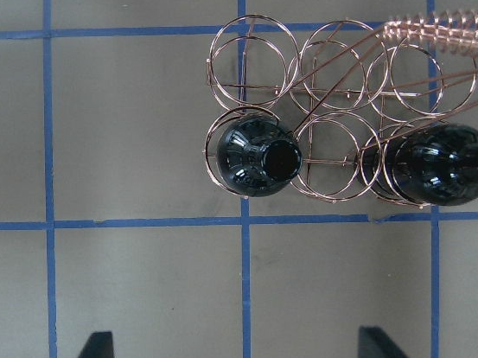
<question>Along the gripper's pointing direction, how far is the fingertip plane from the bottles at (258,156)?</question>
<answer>99 millimeters.</answer>
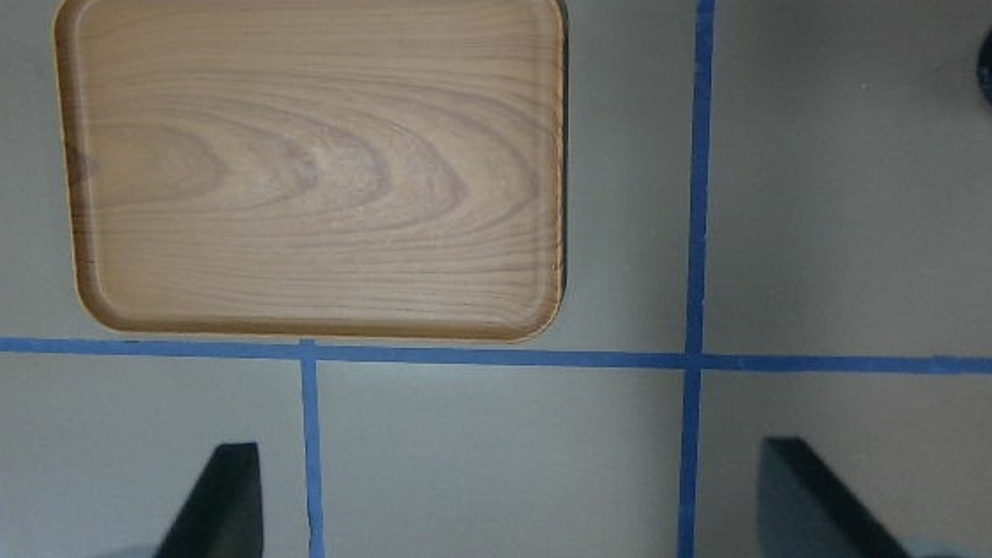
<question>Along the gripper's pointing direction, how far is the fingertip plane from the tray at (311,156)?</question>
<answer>344 millimeters.</answer>
